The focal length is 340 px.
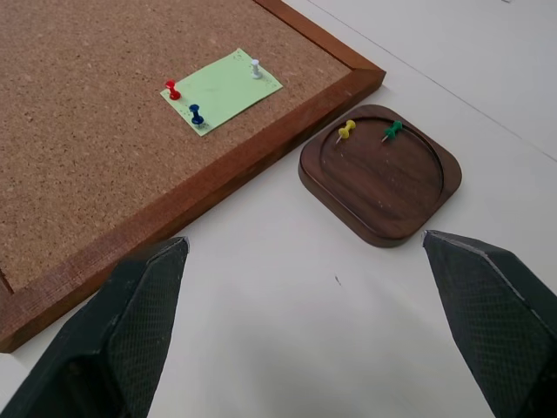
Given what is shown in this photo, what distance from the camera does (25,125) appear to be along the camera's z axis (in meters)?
0.22

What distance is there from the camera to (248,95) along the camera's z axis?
0.796ft

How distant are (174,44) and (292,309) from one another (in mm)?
218

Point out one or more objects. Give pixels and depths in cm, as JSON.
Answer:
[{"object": "cork board", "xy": [105, 131], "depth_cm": 21.9}]

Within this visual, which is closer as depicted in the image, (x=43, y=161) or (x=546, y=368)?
(x=546, y=368)

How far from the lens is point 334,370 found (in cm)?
17.0

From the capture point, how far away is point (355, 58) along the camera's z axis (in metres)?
0.27

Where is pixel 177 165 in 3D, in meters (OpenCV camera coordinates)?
(-0.059, -0.028, 0.210)

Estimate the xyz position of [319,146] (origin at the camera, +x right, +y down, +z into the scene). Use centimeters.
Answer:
(3.1, -4.2, 22.4)

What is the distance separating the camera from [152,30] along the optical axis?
0.27 m

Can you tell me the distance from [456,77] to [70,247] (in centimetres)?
31.7

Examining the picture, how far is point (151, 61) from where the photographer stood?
253mm

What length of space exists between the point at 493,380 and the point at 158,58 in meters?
0.27

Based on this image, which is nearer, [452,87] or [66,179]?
[66,179]

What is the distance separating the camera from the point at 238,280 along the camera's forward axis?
188 mm

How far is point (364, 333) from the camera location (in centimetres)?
18.0

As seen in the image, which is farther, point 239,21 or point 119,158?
point 239,21

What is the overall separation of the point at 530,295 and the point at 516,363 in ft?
0.04
